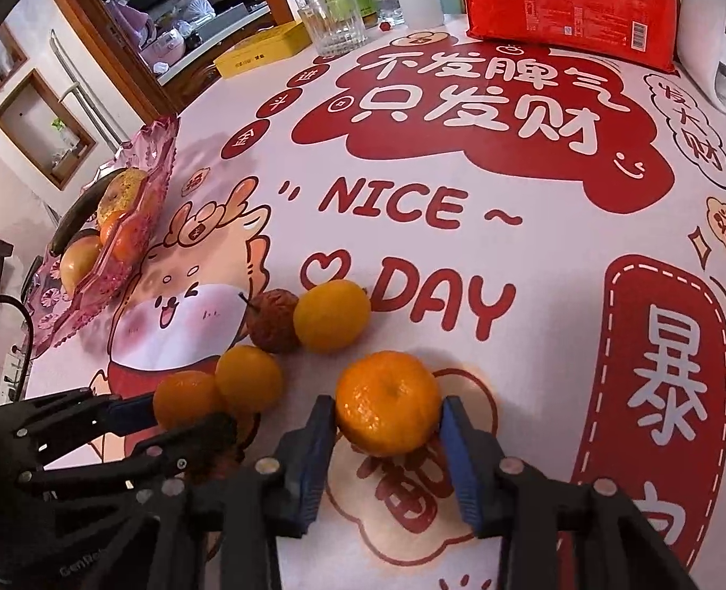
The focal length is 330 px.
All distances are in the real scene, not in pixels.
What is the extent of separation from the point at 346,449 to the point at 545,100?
11.73 inches

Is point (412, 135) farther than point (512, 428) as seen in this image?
Yes

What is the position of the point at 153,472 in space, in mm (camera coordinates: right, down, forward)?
(-79, 63, 88)

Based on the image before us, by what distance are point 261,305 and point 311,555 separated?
0.124 meters

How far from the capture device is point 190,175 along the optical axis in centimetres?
30.5

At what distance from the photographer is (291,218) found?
0.698ft

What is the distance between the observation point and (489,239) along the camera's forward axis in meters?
0.162

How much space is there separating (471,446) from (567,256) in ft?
0.382

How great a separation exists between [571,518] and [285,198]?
0.238 metres

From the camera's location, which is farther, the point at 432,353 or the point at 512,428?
the point at 432,353

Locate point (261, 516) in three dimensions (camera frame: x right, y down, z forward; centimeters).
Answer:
(-2.4, 5.0, 5.9)

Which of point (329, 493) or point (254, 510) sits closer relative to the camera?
point (254, 510)

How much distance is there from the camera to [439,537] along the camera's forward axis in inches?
4.11

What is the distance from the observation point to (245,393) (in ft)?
0.445

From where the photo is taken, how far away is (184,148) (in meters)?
0.356

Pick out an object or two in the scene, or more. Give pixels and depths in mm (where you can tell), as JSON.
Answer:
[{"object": "yellow box", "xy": [265, 52], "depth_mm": 422}, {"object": "clear glass", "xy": [333, 25]}, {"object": "table", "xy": [546, 293], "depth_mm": 139}, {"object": "red package", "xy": [571, 2]}]

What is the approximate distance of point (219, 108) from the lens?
1.290 feet

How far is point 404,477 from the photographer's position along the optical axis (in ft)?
0.398
